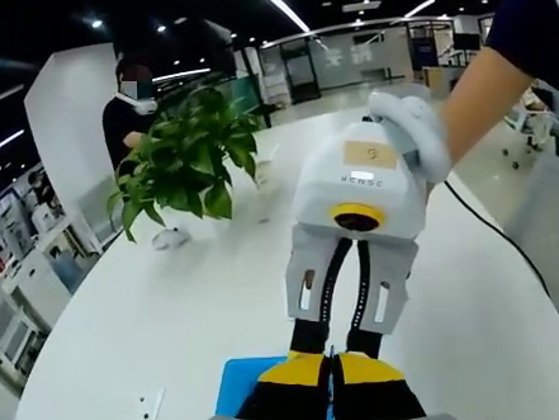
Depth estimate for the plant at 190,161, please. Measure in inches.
Approximately 18.9 inches.

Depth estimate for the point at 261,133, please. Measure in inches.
Approximately 65.1 inches.

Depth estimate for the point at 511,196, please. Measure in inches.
Approximately 58.8 inches.

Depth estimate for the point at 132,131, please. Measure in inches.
Approximately 49.0 inches.

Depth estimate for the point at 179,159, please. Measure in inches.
Approximately 19.1 inches.

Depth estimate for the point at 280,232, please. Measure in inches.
Approximately 22.7 inches.

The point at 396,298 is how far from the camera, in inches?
Approximately 5.9 inches.

